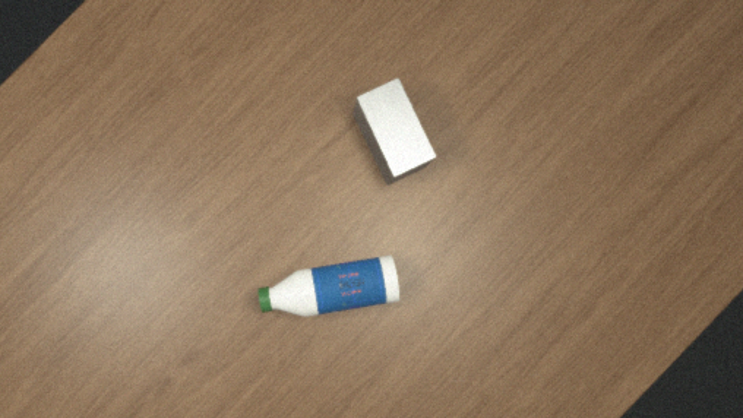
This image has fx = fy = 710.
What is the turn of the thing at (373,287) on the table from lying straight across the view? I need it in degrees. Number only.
10

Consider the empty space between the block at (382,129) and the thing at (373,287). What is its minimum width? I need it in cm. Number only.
8.7

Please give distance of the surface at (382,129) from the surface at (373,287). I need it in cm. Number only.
18.1

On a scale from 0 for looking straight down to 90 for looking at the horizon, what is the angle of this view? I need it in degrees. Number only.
8

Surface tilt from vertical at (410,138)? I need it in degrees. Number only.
90

